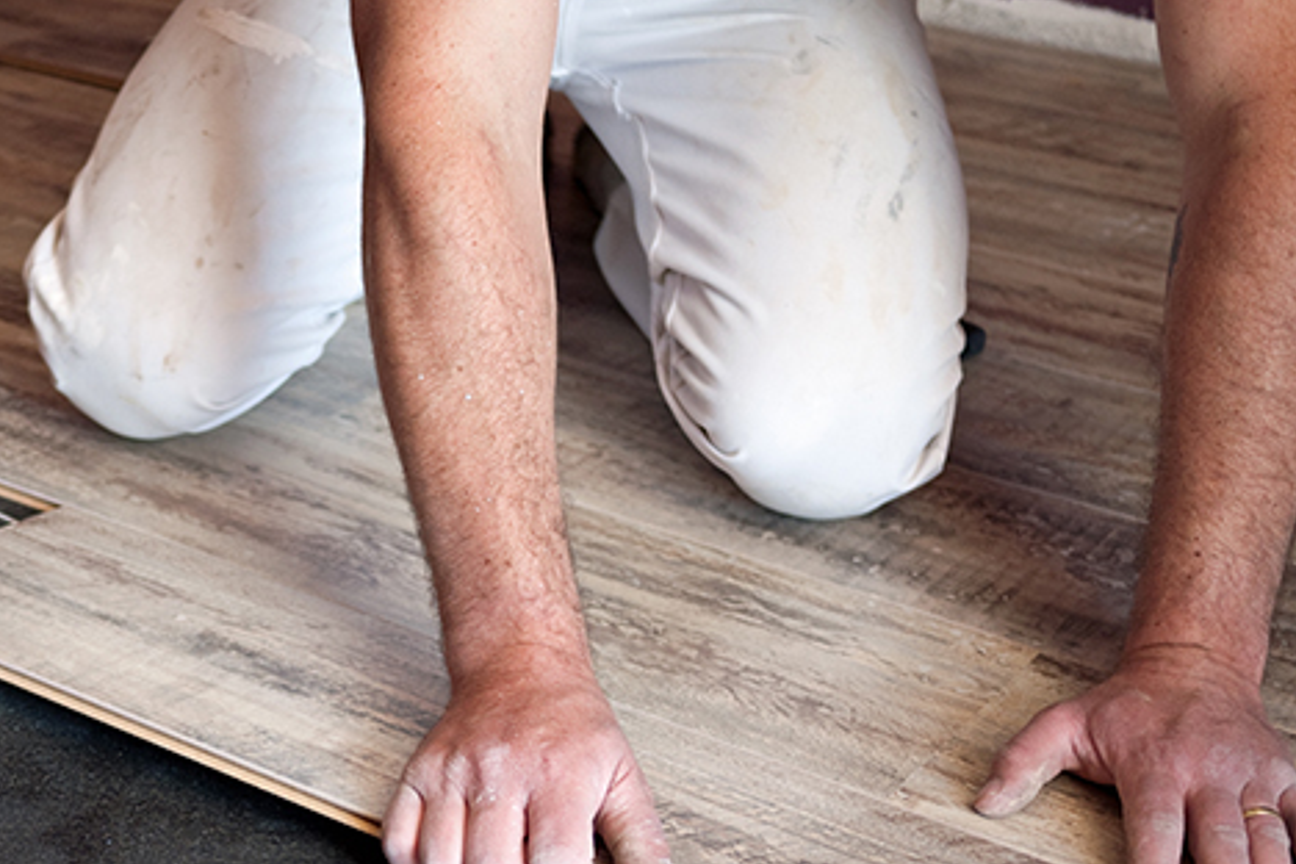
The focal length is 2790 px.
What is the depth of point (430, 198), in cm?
134.9
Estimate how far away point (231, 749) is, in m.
1.382
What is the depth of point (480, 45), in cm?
134.9
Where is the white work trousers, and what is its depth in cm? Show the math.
Location: (693, 236)
Edge pixels: (78, 178), (959, 220)
Apparent size = √((959 − 78)² + (220 − 178)²) = 882 px
Actual size ≈ 52.0 cm
Distance from the camera = focal length × actual size / apparent size = 2790 × 52.0 / 882 = 164.5 cm
